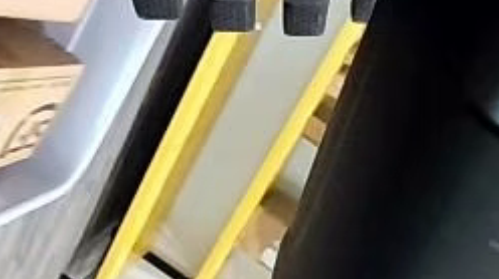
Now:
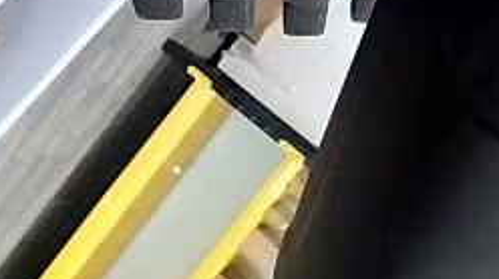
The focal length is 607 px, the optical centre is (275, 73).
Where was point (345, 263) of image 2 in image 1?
on the gripper
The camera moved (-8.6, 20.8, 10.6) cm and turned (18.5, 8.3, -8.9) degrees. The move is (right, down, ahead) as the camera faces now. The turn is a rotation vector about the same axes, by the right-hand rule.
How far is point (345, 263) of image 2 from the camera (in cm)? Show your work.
In image 1: it moves with the camera, so can't triangulate
Estimated depth ≈ 7.2 cm
